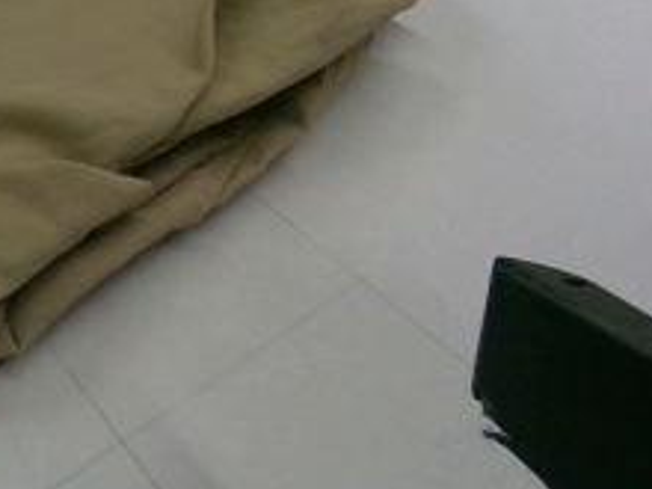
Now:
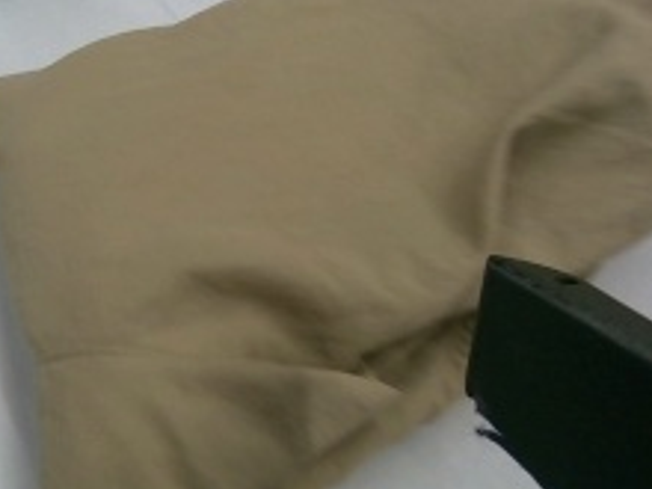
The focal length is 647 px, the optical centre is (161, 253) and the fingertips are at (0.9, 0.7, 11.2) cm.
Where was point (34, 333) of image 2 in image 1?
out of view
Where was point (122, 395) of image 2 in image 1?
out of view
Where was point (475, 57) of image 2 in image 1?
out of view
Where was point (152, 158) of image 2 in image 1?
out of view
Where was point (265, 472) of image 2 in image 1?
[33, 240]
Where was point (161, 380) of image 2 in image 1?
out of view
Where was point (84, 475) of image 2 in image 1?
out of view
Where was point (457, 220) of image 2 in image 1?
[188, 59]
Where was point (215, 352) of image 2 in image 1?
out of view
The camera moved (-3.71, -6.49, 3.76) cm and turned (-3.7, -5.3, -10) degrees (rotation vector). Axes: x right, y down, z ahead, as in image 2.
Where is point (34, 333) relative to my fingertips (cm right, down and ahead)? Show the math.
In image 1: out of view, so can't triangulate
Depth ≈ 15.3 cm
Right of the camera = (x − centre x) × depth / focal length = (34 − 161) × 15.3 / 647 = -3.0 cm
Down from the camera = (y − centre y) × depth / focal length = (333 − 253) × 15.3 / 647 = 1.9 cm
From the fingertips = (right, down, depth) − fingertips = (-3.0, 1.9, 15.3) − (0.9, 0.7, 11.2) = (-3.9, 1.2, 4.1) cm
Is that point where the fingertips would close? no
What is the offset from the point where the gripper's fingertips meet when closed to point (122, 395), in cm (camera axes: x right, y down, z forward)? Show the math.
In image 1: out of view, so can't triangulate
Depth ≈ 13.6 cm
Right of the camera = (x − centre x) × depth / focal length = (122 − 161) × 13.6 / 647 = -0.8 cm
Down from the camera = (y − centre y) × depth / focal length = (395 − 253) × 13.6 / 647 = 3.0 cm
From the fingertips = (right, down, depth) − fingertips = (-0.8, 3.0, 13.6) − (0.9, 0.7, 11.2) = (-1.7, 2.3, 2.4) cm
Is that point where the fingertips would close? no
